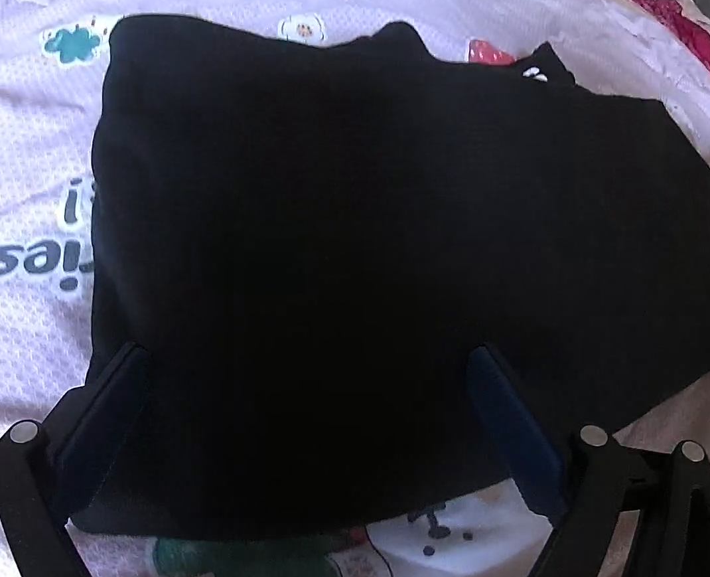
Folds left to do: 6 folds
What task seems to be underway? Folding or handling black cloth
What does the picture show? A two-fingered gripper reaches over a piece of black fabric lying on a pale bedspread printed with cartoon designs.
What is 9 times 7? It's 63
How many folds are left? There are 6 folds left to do.
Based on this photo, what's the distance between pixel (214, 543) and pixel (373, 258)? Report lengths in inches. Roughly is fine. Straight line: 4 in.
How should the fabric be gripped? Pinch an edge gently, then lift slowly
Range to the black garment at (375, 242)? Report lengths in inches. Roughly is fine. 6 in.
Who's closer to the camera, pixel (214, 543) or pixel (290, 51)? Pixel (214, 543).
